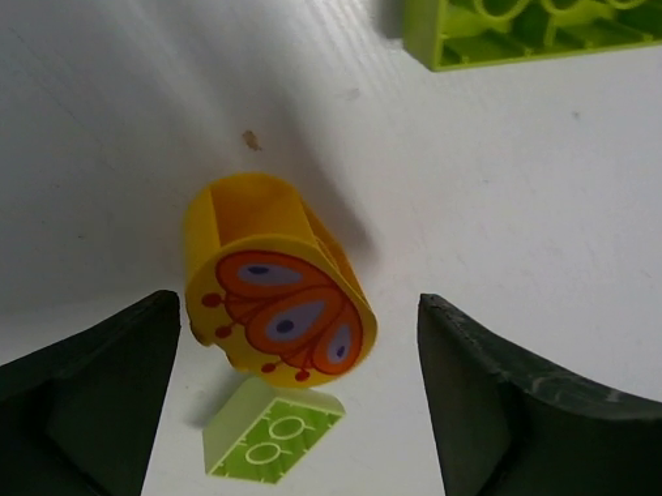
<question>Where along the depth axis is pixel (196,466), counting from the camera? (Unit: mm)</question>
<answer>About 220 mm.</answer>
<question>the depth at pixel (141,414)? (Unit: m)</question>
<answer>It's about 0.119 m away.</answer>
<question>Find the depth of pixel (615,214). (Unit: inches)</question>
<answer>Roughly 7.7 in.</answer>
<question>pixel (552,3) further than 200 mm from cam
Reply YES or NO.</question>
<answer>NO.</answer>
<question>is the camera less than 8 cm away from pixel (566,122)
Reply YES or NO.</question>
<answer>NO.</answer>
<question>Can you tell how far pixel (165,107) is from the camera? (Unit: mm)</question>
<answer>Somewhere near 126 mm.</answer>
